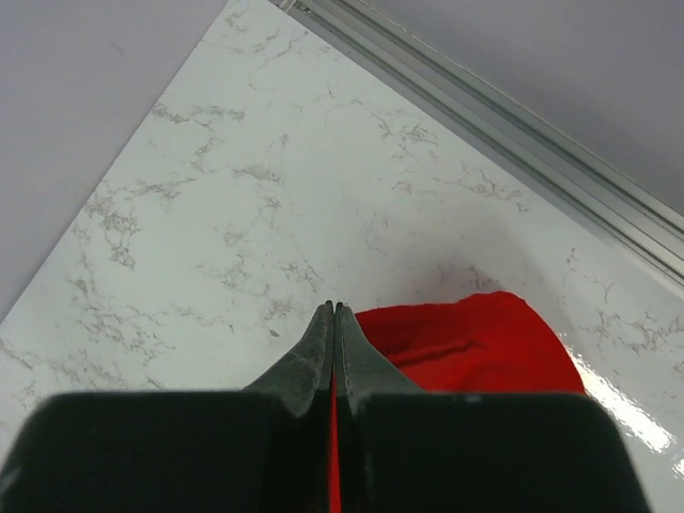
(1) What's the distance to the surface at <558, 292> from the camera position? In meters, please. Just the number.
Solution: 0.357
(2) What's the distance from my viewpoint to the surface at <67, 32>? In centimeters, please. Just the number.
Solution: 43.3
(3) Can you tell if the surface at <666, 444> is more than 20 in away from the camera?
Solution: No.
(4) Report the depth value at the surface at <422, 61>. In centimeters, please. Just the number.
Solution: 45.1
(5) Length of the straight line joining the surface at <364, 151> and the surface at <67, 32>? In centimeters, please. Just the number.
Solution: 33.5
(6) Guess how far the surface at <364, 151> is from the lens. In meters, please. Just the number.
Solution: 0.437
